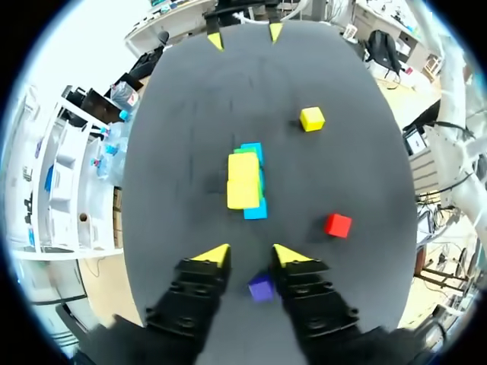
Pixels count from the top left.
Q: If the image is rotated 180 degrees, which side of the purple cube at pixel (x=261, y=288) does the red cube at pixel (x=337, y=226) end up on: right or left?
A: left
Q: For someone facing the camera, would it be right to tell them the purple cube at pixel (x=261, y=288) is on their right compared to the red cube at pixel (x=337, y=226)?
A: yes
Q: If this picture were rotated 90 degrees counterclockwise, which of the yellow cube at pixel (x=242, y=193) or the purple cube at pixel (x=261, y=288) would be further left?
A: the yellow cube
